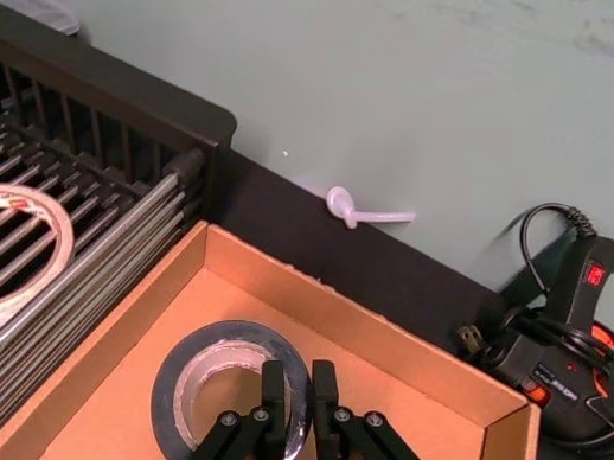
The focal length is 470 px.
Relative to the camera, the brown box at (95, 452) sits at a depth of 21.1 cm.
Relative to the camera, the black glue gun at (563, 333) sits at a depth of 25.5 cm.
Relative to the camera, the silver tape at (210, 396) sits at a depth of 24.1 cm.
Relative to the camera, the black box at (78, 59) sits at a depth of 26.2 cm.
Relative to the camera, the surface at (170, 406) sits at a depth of 17.4 cm.
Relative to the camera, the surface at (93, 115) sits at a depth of 26.9 cm.
